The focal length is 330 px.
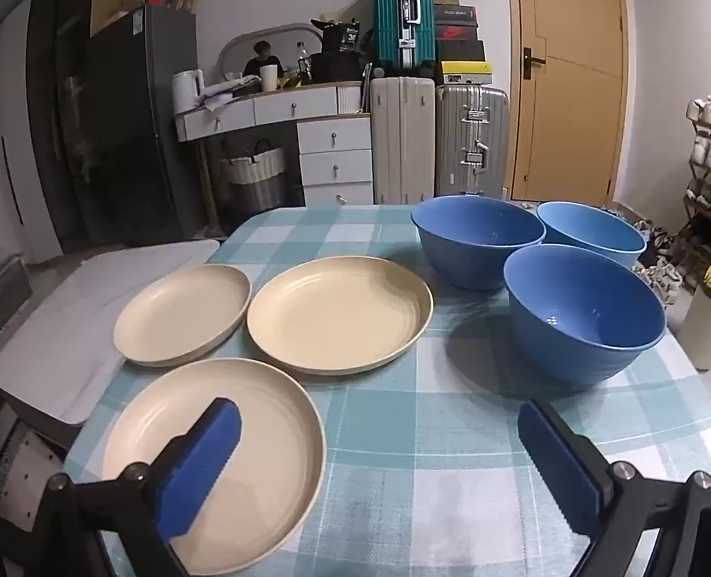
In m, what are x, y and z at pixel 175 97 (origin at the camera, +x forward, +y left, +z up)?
(1.330, 0.951, 0.994)

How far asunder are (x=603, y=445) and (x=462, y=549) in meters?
0.15

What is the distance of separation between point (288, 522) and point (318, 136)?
5.062ft

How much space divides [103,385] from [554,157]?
8.103 ft

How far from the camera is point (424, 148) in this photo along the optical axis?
1429 mm

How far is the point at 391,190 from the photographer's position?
155.8 cm

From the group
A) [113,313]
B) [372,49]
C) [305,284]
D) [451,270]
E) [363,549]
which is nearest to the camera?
[363,549]

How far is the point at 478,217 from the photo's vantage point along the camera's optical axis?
447 mm

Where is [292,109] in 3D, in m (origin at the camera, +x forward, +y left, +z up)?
(1.359, 0.304, 0.831)

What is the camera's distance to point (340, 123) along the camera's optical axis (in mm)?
1407

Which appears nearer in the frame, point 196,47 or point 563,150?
point 196,47

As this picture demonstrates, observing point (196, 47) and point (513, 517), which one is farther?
point (196, 47)

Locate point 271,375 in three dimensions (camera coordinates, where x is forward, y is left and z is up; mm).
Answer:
(273, 73, -74)

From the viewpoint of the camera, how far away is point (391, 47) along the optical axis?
1210 millimetres

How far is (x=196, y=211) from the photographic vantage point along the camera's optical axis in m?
1.79

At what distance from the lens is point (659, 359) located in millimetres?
257

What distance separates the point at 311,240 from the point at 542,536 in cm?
51.5

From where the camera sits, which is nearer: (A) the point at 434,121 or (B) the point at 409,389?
(B) the point at 409,389

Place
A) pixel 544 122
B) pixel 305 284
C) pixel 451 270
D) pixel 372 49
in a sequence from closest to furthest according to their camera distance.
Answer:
pixel 451 270, pixel 305 284, pixel 372 49, pixel 544 122

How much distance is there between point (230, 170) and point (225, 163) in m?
0.05

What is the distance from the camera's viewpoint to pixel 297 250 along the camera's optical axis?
528 millimetres

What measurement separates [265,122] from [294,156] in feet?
1.06

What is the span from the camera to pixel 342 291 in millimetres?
409
